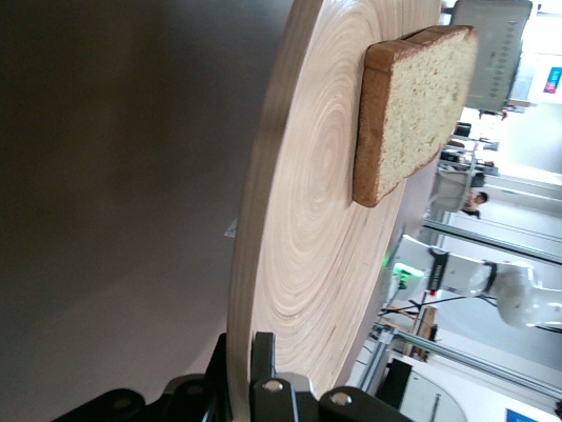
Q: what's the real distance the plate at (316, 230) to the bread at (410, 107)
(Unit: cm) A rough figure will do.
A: About 8 centimetres, straight-line.
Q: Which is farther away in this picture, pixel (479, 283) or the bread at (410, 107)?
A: Looks like pixel (479, 283).
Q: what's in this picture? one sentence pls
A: A black gripper is at the edge of a round wooden board with sliced bread on it, with a white robot arm and lab equipment in the background.
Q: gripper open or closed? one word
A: Closed
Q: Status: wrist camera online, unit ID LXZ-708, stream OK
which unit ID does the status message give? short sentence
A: The unit ID is LXZ-708.
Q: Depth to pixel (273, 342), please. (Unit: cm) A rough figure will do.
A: It's 15 centimetres away.
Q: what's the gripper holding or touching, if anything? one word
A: Board
